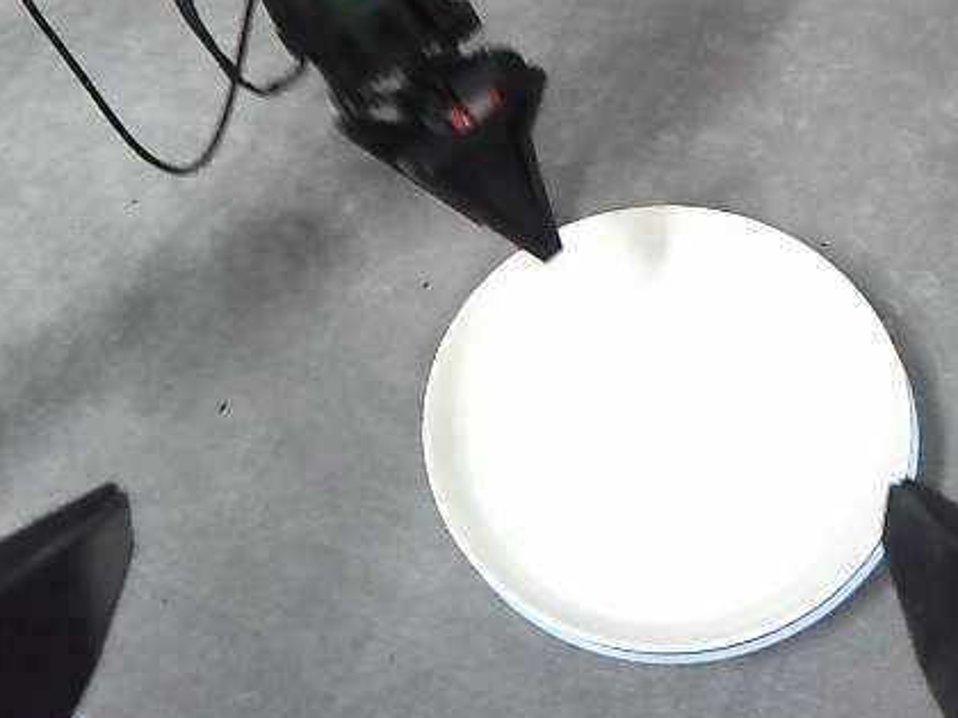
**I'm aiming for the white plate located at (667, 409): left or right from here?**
Right.

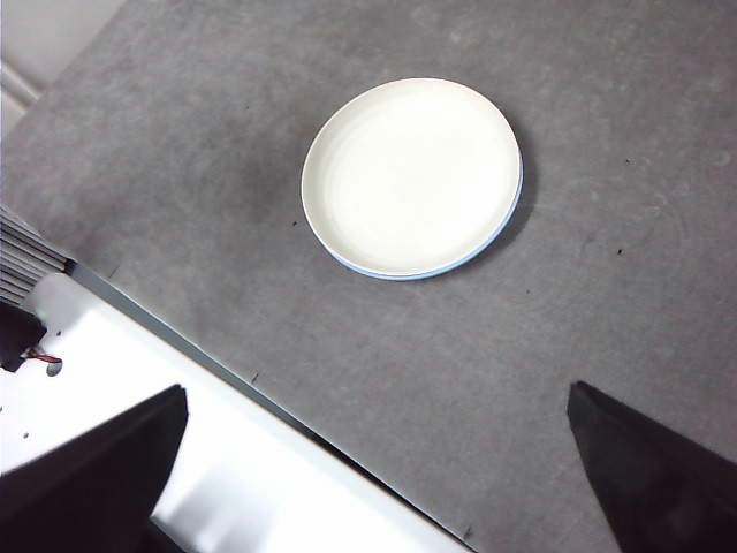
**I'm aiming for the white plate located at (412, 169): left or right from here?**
Right.

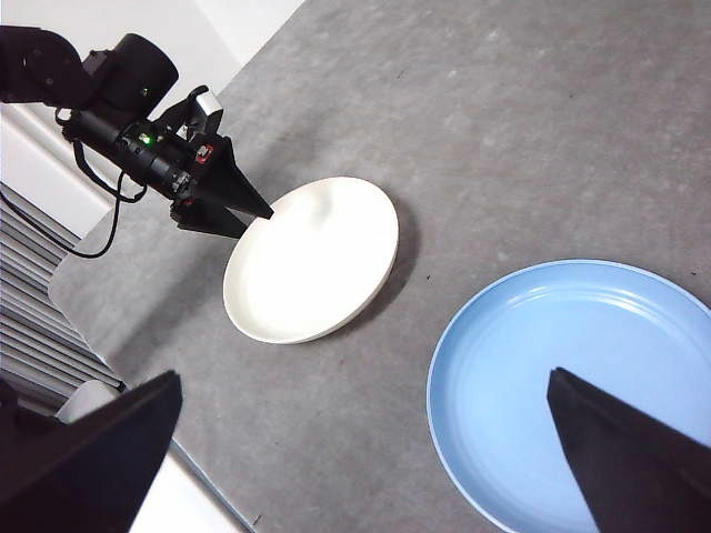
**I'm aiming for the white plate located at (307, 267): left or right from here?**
Left.

